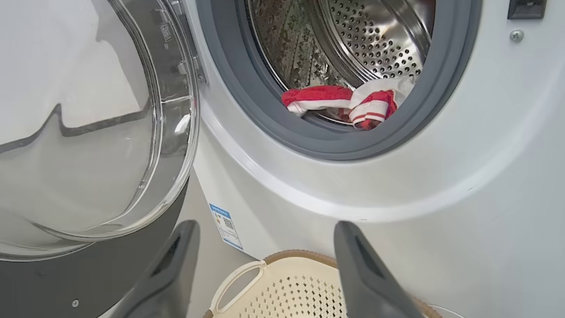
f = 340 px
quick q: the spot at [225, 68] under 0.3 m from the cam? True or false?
False

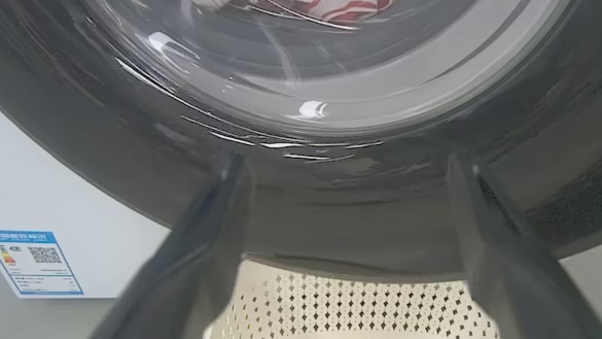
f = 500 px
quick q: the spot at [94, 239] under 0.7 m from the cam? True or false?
True

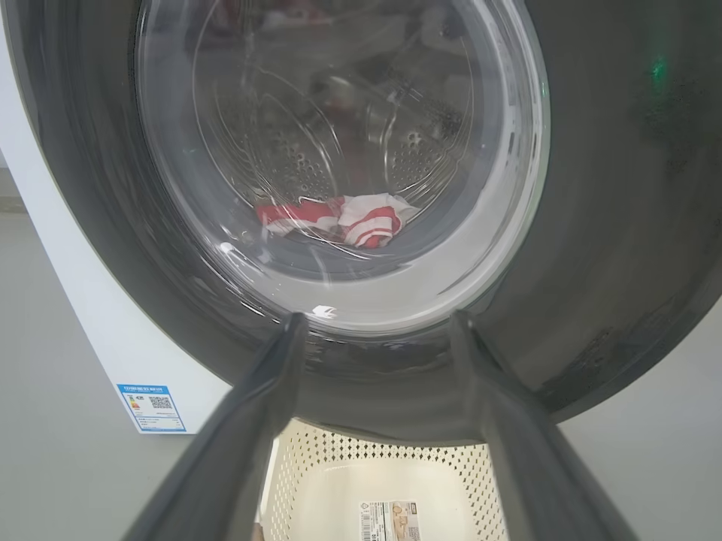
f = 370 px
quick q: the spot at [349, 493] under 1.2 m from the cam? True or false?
True

